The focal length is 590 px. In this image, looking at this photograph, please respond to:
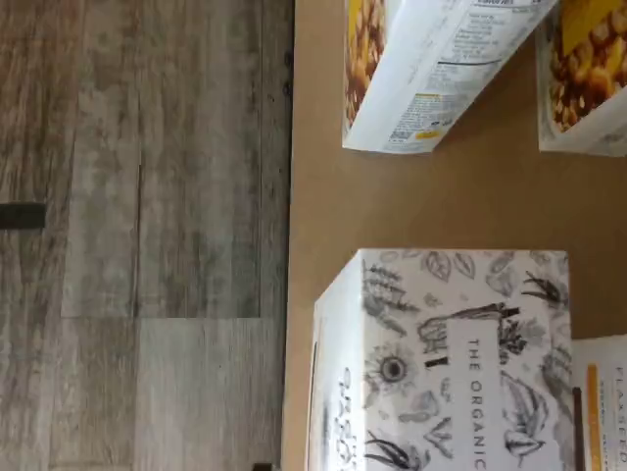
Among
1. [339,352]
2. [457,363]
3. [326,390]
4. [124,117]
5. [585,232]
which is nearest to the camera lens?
[457,363]

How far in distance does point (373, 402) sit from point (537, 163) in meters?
0.267

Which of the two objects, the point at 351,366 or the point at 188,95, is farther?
the point at 188,95

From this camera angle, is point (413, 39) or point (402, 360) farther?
point (413, 39)

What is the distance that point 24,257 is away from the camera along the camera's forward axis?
41.2cm

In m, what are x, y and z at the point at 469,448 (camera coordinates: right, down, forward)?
(0.040, 0.055, 0.160)

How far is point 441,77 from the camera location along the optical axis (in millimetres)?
267

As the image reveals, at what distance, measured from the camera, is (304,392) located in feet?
1.124

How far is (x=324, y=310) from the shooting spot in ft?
0.900

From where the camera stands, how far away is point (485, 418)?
163mm

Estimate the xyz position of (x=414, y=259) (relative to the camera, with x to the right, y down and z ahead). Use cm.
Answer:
(2.7, 0.4, 17.4)

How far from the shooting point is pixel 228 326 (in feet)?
1.368

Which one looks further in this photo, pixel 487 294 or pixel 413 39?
pixel 413 39

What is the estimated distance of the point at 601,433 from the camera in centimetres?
28.5

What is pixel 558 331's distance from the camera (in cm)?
17.3

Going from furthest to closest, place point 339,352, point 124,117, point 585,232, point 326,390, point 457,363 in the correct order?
point 124,117
point 585,232
point 326,390
point 339,352
point 457,363

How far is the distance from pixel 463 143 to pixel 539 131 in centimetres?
5.1

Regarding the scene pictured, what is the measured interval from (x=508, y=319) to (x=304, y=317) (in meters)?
0.192

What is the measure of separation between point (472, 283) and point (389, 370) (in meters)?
0.035

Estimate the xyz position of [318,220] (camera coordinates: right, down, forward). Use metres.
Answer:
(-0.002, -0.016, 0.362)

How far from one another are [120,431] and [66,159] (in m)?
0.194

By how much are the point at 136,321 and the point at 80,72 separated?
0.624ft

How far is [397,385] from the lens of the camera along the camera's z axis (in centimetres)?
16.5
